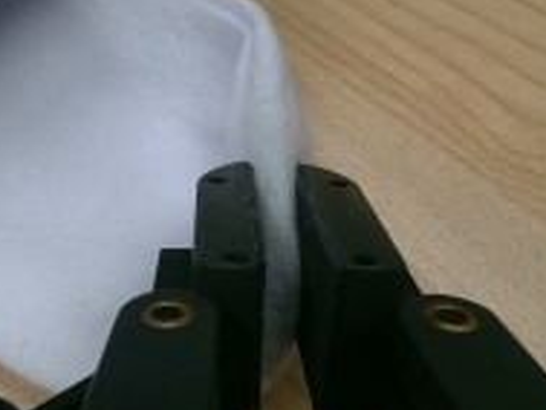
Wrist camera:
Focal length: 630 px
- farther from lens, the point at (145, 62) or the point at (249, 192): point at (145, 62)
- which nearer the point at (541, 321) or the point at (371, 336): point at (371, 336)
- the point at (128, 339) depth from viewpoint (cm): 7
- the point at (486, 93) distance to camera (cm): 14
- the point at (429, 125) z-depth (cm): 14
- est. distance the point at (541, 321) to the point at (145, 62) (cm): 9
